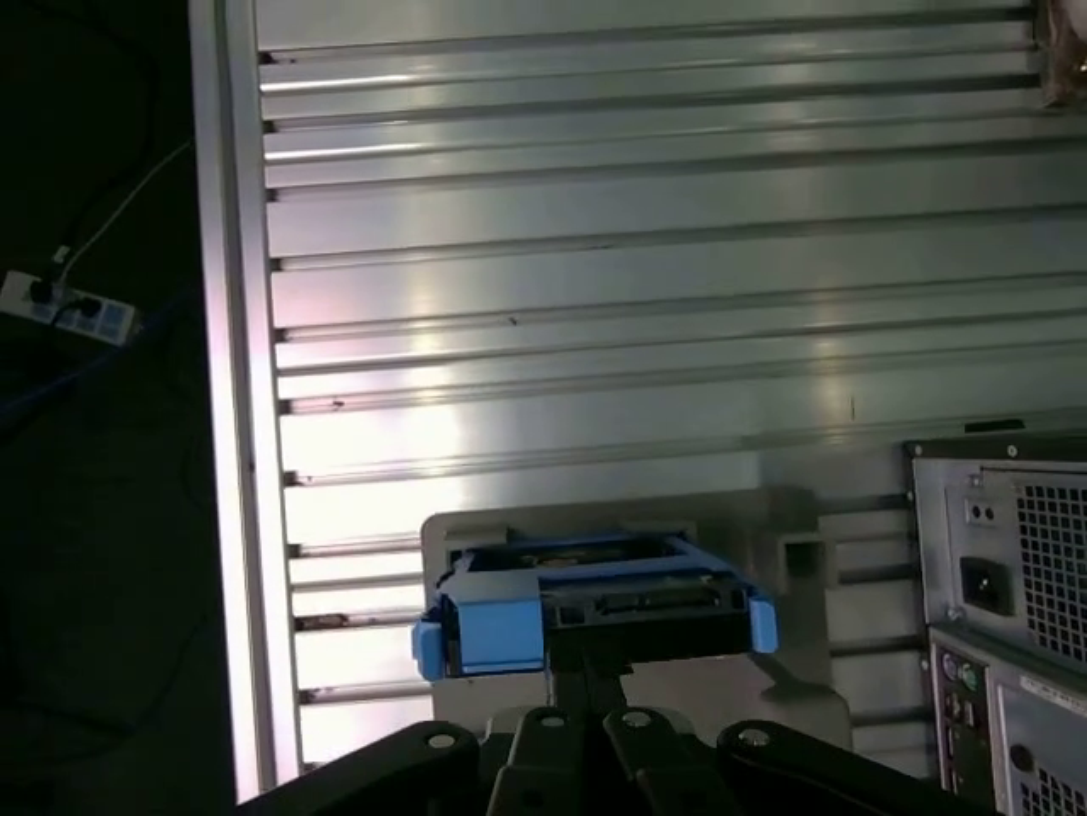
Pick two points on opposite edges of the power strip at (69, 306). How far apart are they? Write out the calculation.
True size ≈ 7.4 cm
Edges: (63, 330), (75, 289)
Size in the image = √((75 - 63)² + (330 - 289)²) = 43 px
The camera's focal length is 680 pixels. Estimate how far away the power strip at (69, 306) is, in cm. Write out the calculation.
Depth = focal length · true size / size in the image = 680 · 7.4 / 43 = 117.0 cm
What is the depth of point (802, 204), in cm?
38.2
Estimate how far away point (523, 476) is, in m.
0.372
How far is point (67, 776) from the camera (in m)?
1.159
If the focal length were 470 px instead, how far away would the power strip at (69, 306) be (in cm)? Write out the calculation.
Depth = focal length · true size / size in the image = 470 · 7.4 / 43 = 80.9 cm
